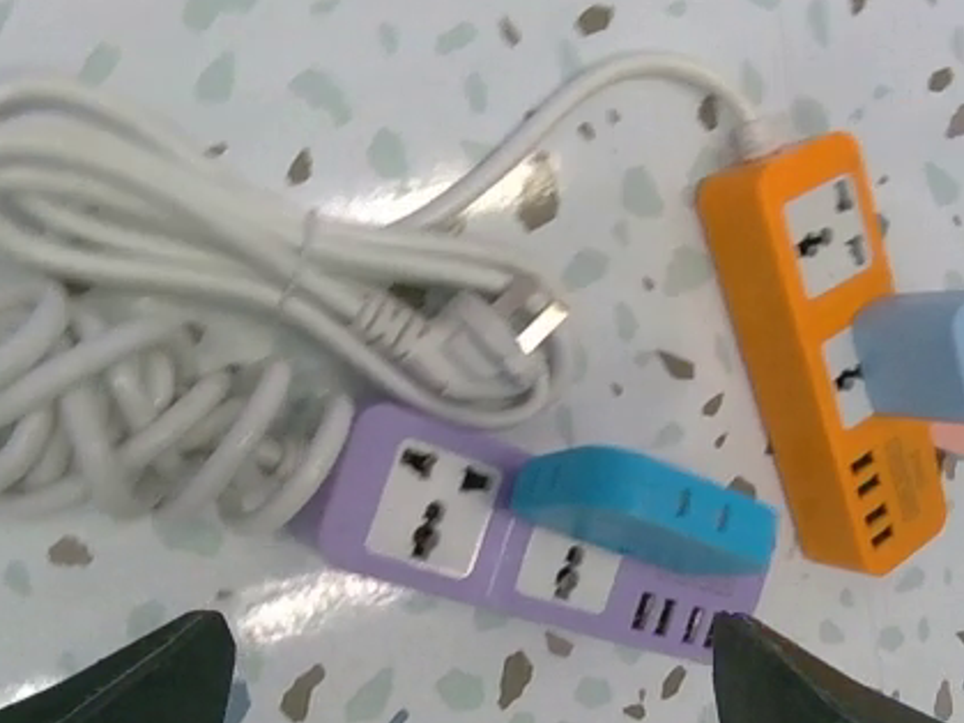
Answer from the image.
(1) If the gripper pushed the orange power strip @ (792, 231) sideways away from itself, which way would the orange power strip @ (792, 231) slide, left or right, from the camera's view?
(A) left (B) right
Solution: B
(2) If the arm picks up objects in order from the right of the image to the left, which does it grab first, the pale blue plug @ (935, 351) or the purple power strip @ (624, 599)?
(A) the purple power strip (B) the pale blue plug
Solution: B
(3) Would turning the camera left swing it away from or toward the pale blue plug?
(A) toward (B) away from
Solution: B
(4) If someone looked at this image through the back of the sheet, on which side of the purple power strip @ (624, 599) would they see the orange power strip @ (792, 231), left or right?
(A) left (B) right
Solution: A
